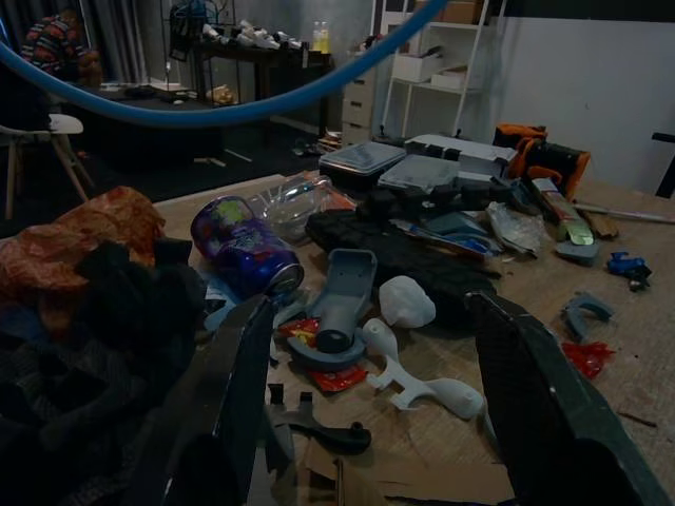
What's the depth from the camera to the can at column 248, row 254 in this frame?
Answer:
approximately 386 millimetres
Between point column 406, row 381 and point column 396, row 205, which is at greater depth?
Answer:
point column 396, row 205
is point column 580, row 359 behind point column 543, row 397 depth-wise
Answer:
yes
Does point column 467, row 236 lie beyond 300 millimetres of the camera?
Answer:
yes
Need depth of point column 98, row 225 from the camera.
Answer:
approximately 372 millimetres
